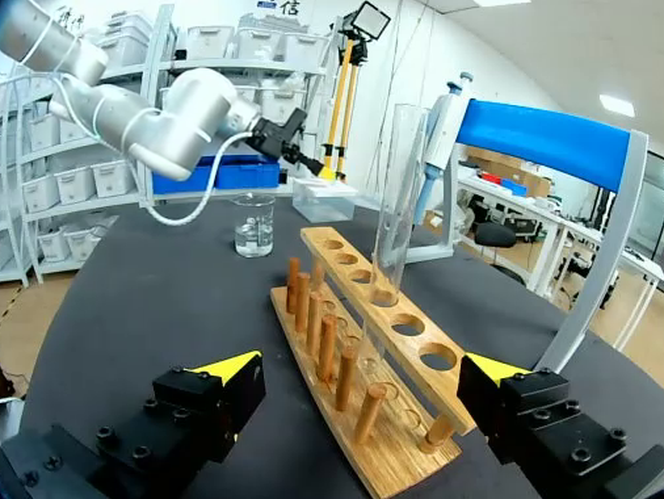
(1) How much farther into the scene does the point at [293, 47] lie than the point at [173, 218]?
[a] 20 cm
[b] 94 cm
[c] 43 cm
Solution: b
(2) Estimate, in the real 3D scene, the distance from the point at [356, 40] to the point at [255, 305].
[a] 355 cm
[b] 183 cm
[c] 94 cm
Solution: b
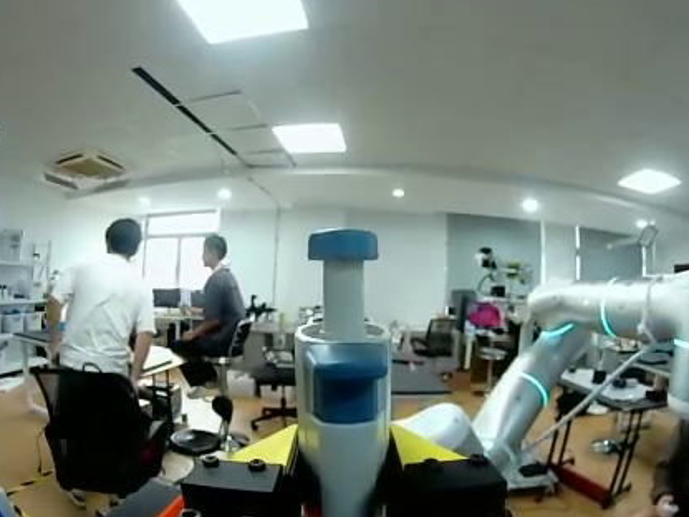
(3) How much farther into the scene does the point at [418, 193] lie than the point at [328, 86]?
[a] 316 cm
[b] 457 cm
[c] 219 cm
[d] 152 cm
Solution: c
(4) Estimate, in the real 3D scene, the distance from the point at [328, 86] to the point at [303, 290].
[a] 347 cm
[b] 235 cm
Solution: a
